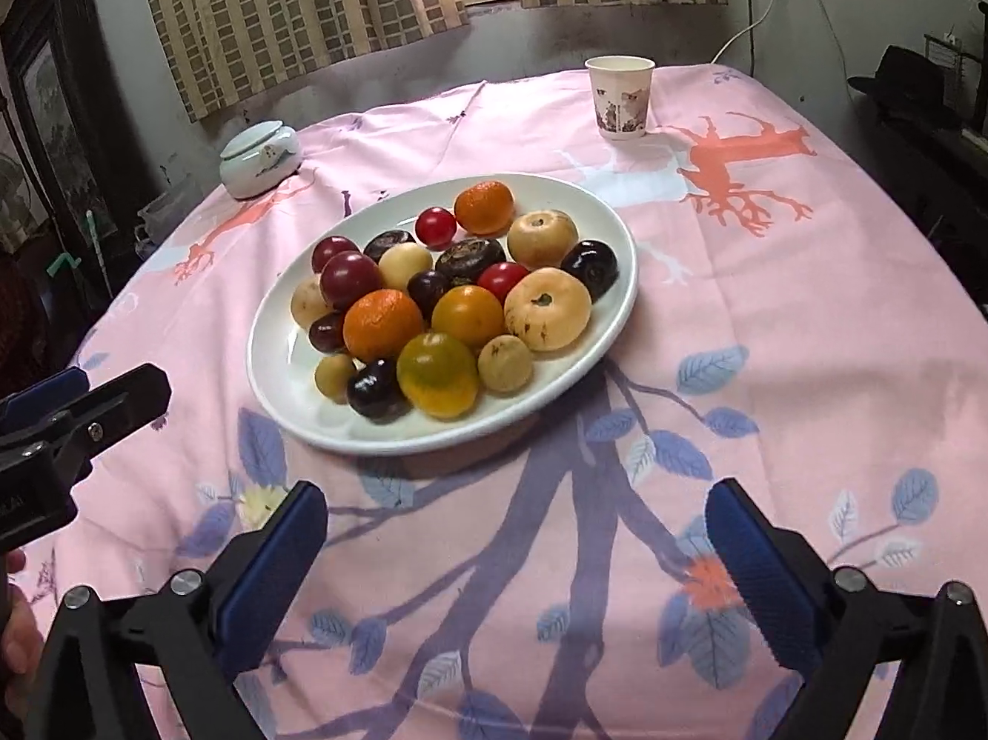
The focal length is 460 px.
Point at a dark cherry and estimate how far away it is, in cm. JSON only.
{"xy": [592, 264], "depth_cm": 25.1}
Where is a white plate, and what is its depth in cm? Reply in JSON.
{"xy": [284, 357], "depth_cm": 27.5}
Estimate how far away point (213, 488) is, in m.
0.23
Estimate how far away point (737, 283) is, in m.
0.26
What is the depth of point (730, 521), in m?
0.10
